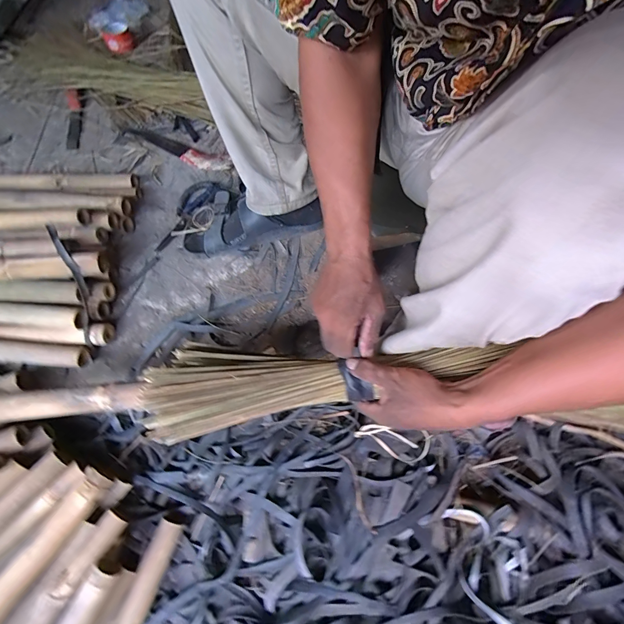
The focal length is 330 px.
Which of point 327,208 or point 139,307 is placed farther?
point 139,307

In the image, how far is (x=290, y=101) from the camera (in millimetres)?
511

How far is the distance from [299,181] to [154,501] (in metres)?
0.596

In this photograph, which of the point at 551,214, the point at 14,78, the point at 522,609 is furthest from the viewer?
the point at 14,78

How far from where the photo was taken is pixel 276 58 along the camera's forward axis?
42.2 cm

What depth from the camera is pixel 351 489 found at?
50.5 centimetres

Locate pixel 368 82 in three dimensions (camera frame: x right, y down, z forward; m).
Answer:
(0.059, -0.241, 0.350)

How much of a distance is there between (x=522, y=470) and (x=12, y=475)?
2.605 feet

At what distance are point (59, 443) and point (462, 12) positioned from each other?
0.753 metres

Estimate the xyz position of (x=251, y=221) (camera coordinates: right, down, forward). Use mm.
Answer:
(-113, -168, 620)

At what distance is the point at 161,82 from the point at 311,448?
0.933 m

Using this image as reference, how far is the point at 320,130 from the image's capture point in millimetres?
358

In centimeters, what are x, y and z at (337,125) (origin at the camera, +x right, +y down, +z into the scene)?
(2.7, -19.8, 35.2)

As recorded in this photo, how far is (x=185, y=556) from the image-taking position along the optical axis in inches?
20.88

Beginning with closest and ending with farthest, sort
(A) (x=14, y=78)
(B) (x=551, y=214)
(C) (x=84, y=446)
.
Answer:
1. (B) (x=551, y=214)
2. (C) (x=84, y=446)
3. (A) (x=14, y=78)

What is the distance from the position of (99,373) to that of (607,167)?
2.296 feet

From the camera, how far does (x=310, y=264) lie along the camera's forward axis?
2.146 feet

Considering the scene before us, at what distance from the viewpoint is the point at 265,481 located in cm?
51.9

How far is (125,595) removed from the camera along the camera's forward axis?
505mm

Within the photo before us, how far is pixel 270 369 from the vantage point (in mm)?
426

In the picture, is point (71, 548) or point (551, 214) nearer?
point (551, 214)

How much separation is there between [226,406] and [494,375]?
30.9 cm

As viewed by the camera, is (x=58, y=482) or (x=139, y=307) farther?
(x=139, y=307)
